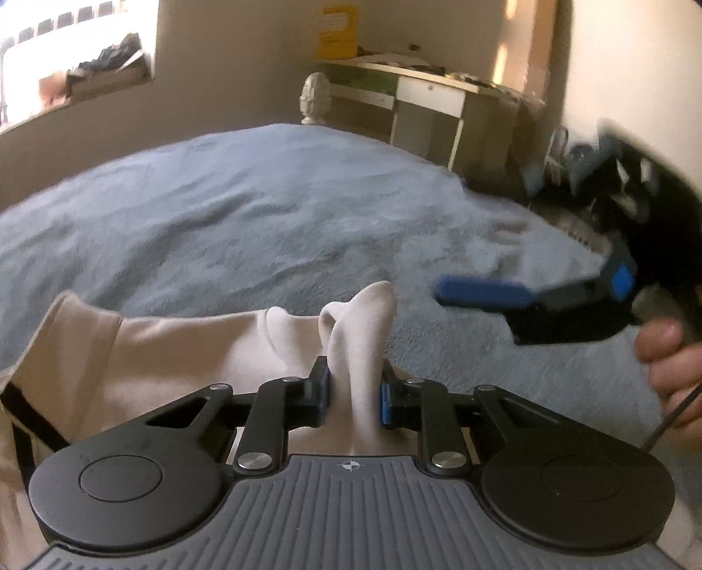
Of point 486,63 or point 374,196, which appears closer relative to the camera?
point 374,196

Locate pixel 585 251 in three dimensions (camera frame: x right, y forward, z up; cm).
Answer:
(39.5, 45.8, 6.1)

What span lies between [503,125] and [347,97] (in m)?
0.67

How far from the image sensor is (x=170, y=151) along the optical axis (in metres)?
0.55

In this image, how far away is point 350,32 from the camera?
3.692ft

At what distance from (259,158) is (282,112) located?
103.2cm

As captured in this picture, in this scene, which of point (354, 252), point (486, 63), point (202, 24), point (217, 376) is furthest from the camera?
point (486, 63)

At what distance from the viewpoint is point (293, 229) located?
14.29 inches

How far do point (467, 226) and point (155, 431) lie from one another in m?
0.44

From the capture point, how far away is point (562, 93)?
0.99 meters

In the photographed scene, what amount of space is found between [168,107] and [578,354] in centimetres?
146.2

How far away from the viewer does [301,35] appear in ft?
3.87

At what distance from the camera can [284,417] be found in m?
0.08

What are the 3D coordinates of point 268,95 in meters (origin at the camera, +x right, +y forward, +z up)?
(-0.382, 1.271, 0.868)

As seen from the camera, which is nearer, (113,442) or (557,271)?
(113,442)

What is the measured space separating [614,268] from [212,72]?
1467 millimetres

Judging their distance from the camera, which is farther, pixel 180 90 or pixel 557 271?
pixel 180 90

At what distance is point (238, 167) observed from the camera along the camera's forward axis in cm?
48.9

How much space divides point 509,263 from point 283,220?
0.28 m

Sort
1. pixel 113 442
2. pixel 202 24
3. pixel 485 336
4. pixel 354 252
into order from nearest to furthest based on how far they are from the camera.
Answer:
pixel 113 442 < pixel 485 336 < pixel 354 252 < pixel 202 24

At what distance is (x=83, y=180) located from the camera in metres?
0.45

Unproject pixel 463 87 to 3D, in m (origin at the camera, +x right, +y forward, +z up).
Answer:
(0.363, 0.898, 0.662)

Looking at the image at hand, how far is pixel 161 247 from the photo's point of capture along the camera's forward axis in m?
0.31
